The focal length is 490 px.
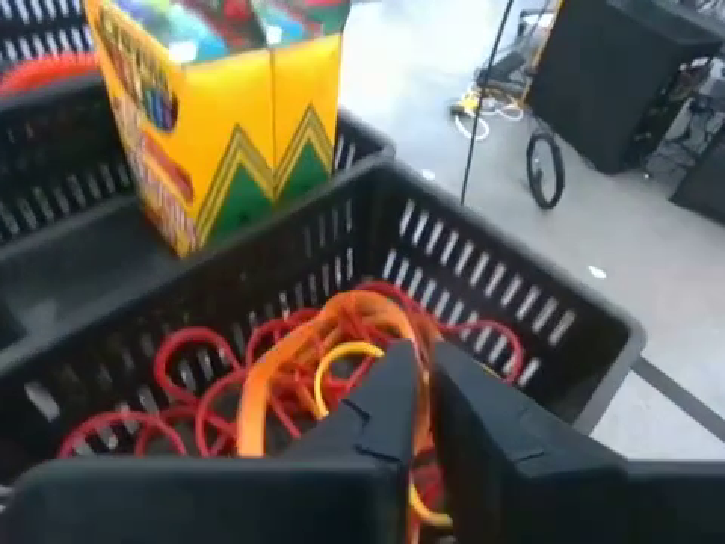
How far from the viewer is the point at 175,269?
13.9cm

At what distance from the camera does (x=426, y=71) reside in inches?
99.70

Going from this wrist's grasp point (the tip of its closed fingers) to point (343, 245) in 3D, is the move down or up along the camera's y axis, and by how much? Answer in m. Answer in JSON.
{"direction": "up", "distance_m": 0.029}

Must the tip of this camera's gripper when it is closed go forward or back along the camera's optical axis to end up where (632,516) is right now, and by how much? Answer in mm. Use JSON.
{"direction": "back", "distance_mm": 70}

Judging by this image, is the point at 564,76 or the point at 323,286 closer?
the point at 323,286

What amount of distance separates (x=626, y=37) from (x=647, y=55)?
107 mm

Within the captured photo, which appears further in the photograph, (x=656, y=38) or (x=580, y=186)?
(x=580, y=186)

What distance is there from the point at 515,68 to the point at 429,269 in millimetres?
2718

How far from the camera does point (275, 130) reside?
16.0 cm

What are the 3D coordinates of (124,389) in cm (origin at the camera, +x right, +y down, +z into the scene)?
(-6.8, 3.4, 14.3)

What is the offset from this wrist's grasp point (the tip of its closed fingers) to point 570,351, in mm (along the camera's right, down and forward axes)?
(55, 7, 52)

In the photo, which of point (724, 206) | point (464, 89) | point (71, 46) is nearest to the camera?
point (71, 46)

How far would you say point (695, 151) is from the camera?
82.62 inches

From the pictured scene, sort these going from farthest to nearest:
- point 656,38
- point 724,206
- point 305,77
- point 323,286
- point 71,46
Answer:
point 724,206, point 656,38, point 71,46, point 323,286, point 305,77

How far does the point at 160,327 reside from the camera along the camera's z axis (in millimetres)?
142

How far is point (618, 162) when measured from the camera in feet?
6.583

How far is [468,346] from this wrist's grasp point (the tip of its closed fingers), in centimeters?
8.3

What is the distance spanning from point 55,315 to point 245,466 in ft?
0.615

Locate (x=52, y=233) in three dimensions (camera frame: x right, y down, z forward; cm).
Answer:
(-13.3, -1.7, 21.4)

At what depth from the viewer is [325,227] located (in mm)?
178

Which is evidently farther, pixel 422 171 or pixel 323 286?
pixel 422 171

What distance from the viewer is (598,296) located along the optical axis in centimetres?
15.1

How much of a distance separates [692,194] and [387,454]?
2.387 meters

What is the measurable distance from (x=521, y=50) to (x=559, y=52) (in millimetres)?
641

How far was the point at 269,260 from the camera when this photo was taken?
164 mm

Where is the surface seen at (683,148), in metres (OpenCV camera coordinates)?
(1.447, -0.555, 2.135)

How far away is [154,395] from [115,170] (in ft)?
0.400
